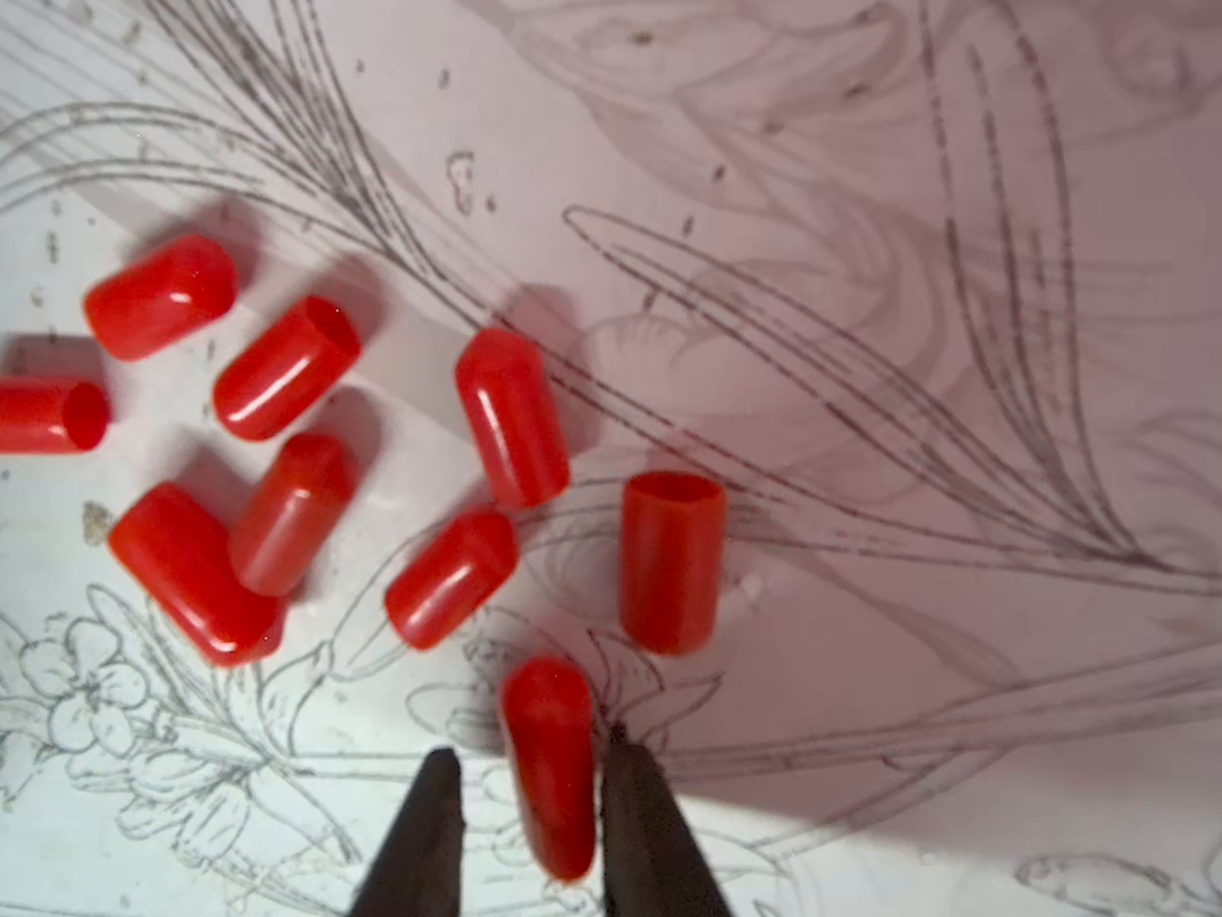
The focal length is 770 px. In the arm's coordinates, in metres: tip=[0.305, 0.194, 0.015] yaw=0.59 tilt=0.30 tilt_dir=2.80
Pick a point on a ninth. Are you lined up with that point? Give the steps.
Ninth: pixel (549, 770)
Going straight down, the gripper lands at: (539, 792)
Gap right in the image: about 0.001 m
Gap up in the image: about 0.004 m
Image right, in the arm's axes = (cos(yaw), sin(yaw)) = (cos(0.59), sin(0.59)) = (0.831, 0.556)
Image up, in the arm's axes = (-sin(yaw), cos(yaw)) = (-0.556, 0.831)
Move = gap right * image right + gap up * image up = 0.001 * (0.831, 0.556) + 0.004 * (-0.556, 0.831) = (-0.001, 0.004) m
Goal = tip + move = (0.305, 0.194) + (-0.001, 0.004) = (0.304, 0.198) m
Length of the move = sqrt((-0.001)^2 + 0.004^2) = 0.004 m
Lined up (within 0.02 m)? 0.004 < 0.02, so yes
